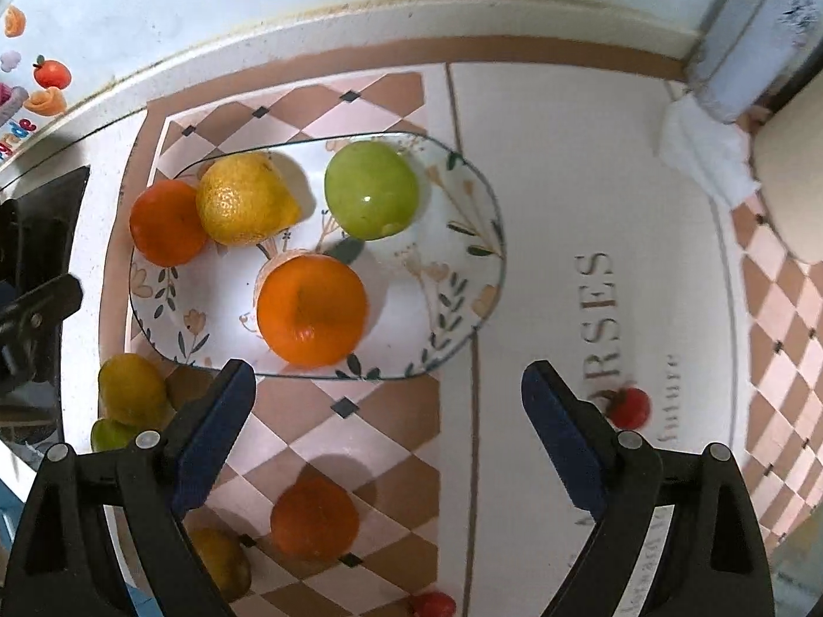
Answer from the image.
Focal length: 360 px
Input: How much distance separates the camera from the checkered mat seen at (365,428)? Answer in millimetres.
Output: roughly 218 mm
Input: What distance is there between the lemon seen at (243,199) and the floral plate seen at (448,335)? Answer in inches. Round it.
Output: roughly 6 in
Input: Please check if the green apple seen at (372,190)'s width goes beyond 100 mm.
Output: no
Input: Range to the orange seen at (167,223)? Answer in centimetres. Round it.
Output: roughly 21 cm
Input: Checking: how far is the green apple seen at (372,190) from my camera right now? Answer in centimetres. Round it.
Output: roughly 20 cm
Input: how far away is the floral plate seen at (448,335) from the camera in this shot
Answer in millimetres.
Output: roughly 204 mm
